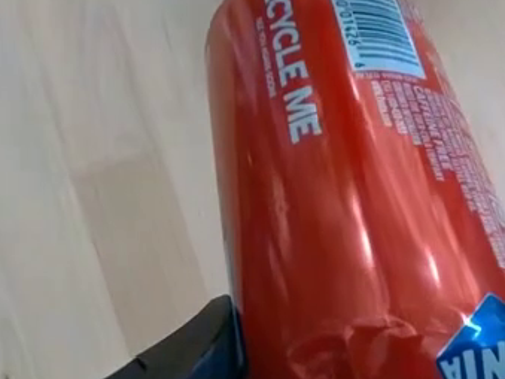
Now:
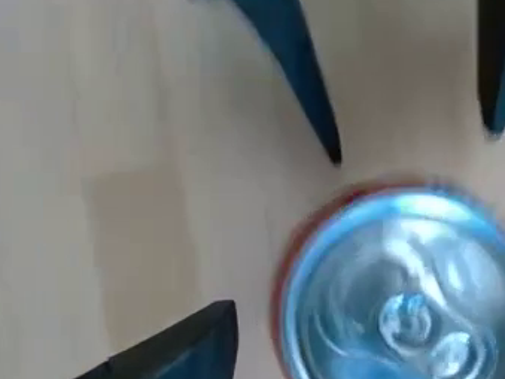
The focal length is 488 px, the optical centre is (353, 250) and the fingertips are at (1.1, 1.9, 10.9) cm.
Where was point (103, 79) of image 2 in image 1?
[78, 83]
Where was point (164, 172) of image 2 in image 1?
[146, 159]
